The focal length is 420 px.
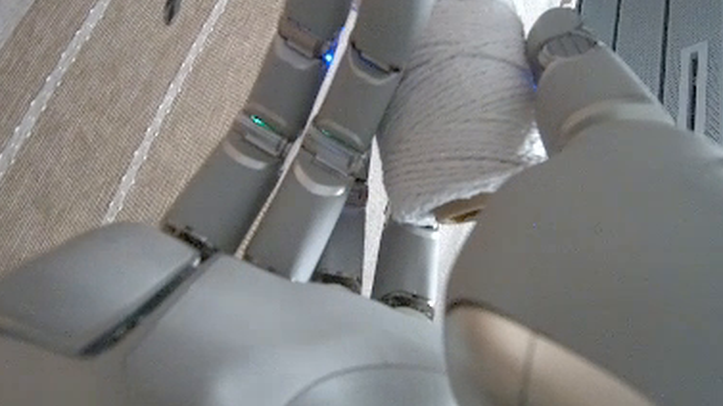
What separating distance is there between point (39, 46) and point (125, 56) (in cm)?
8.1

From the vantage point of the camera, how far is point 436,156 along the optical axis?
104 millimetres

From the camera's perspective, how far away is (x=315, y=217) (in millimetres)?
98

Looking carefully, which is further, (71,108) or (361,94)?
(71,108)

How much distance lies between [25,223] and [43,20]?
204 millimetres

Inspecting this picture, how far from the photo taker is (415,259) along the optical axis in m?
0.128

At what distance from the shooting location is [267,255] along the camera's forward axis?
3.74 inches

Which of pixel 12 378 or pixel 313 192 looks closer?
pixel 12 378

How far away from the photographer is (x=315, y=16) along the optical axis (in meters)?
0.094

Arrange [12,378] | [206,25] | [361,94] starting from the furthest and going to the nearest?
[206,25], [361,94], [12,378]

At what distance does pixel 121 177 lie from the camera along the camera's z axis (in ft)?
1.559

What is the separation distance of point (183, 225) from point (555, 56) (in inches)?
3.52

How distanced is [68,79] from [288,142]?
47.9 centimetres

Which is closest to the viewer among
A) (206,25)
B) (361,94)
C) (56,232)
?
(361,94)

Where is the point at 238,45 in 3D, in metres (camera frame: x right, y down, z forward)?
(-0.164, -0.197, 0.561)

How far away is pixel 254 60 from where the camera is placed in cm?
57.0

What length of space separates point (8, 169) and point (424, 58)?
0.488 meters

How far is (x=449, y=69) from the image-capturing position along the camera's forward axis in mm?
105

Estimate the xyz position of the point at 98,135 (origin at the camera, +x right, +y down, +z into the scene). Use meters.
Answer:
(-0.291, -0.071, 0.469)

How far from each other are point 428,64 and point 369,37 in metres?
0.020

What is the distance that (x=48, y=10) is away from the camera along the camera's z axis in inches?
18.02

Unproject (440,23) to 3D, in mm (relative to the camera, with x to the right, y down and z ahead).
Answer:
(21, -43, 108)

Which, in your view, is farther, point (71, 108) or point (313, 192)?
point (71, 108)
